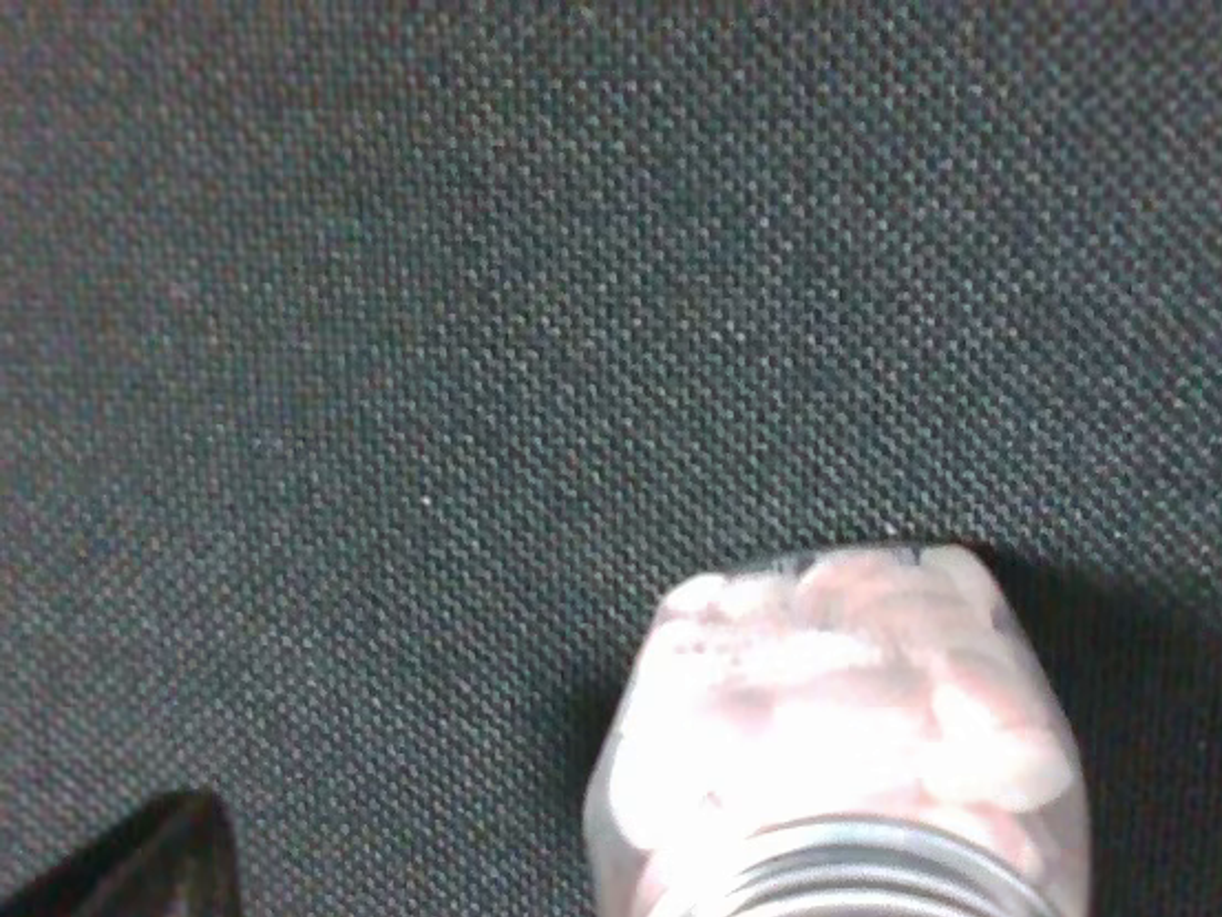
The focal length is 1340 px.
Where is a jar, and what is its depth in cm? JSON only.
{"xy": [836, 827], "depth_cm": 9.1}
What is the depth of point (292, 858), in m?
0.176
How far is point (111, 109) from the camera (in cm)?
15.4
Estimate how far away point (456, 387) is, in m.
0.159
